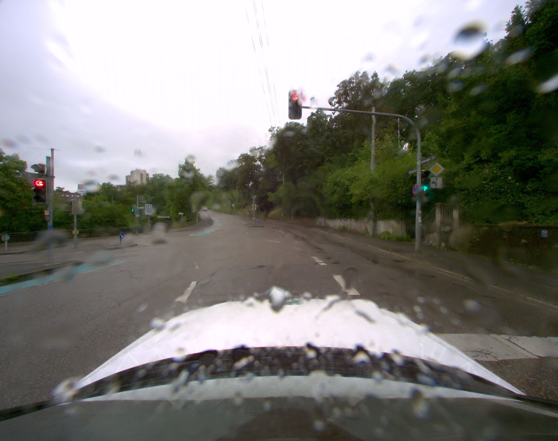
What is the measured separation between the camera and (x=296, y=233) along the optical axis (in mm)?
18649

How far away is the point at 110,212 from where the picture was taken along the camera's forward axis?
79.0 ft

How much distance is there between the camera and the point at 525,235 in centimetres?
615

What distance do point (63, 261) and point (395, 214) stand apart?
16633 millimetres

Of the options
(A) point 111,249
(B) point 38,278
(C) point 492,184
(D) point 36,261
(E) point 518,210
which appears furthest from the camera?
(A) point 111,249

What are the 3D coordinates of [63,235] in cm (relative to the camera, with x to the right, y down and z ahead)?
(-2256, 165, 2151)

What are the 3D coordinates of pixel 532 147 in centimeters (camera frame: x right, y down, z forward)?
(824, -233, 689)

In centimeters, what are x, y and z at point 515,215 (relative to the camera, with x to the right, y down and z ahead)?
(749, -12, 672)

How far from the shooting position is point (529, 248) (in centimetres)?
602

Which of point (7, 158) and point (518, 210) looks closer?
point (518, 210)

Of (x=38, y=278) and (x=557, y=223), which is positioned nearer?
(x=557, y=223)

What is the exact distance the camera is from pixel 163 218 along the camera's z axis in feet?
195

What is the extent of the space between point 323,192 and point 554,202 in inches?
617

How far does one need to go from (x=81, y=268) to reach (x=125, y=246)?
19.3 ft

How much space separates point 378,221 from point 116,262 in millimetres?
15083

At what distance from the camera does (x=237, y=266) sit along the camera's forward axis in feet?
23.1

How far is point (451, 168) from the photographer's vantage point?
28.5 ft

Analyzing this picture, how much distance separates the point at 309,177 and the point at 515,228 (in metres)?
26.2

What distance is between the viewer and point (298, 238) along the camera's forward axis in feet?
49.7

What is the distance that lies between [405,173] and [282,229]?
49.2 ft

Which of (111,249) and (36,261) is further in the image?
(111,249)

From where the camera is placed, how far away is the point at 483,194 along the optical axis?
24.4 ft

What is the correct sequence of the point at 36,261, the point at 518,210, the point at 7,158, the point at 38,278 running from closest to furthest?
the point at 38,278, the point at 518,210, the point at 36,261, the point at 7,158
